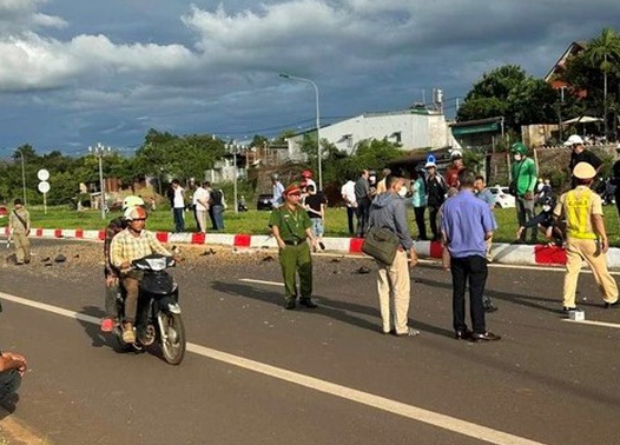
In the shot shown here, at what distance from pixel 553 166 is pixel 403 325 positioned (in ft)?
146

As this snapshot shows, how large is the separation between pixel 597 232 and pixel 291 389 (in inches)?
178

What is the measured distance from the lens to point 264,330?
9692 mm

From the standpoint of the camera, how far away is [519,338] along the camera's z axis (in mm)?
8525

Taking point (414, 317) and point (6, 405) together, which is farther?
point (414, 317)

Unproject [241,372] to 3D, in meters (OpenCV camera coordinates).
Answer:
(-0.63, 1.37, 7.56)

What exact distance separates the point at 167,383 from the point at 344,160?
55.3m

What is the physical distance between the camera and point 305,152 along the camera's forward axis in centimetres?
6798

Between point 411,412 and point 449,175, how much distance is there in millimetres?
7126

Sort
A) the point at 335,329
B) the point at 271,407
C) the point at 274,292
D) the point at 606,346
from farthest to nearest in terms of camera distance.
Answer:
the point at 274,292 → the point at 335,329 → the point at 606,346 → the point at 271,407

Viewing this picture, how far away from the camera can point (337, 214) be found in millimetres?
35421

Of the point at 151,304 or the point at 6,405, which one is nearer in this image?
the point at 6,405

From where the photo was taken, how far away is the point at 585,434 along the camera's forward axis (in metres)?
5.36

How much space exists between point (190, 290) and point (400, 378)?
23.3ft

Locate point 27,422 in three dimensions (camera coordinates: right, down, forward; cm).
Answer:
(-218, 154, 639)

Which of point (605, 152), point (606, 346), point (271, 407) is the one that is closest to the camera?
point (271, 407)

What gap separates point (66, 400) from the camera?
22.8 ft

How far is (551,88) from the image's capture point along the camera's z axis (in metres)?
66.3

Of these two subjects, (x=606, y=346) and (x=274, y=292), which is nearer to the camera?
(x=606, y=346)

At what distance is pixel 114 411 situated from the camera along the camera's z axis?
650 cm

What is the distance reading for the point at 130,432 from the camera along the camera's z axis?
19.4ft

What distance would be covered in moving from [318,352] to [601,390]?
2865mm

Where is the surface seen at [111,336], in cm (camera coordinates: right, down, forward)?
(-233, 134, 972)
